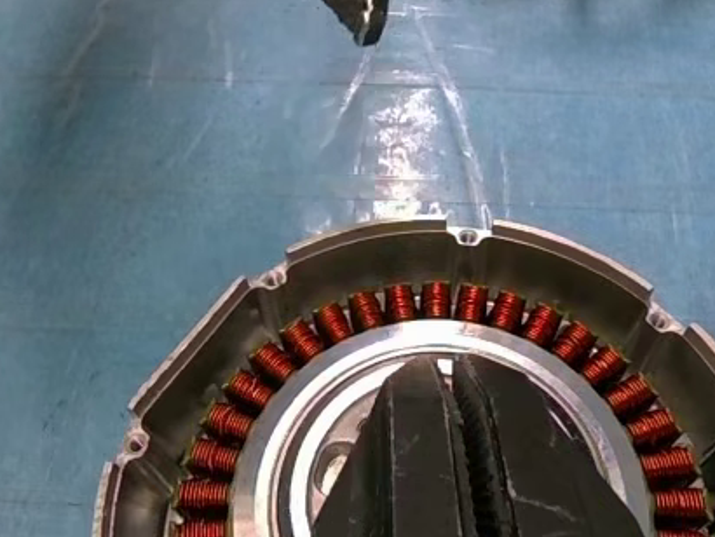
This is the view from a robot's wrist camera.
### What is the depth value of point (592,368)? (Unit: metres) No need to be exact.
0.11 metres

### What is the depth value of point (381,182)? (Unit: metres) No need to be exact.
0.18 metres

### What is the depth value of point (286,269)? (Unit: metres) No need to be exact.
0.12 metres

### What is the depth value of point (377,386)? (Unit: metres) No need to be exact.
0.11 metres

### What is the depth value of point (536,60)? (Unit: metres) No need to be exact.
0.20 metres

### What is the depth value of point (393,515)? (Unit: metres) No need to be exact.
0.06 metres

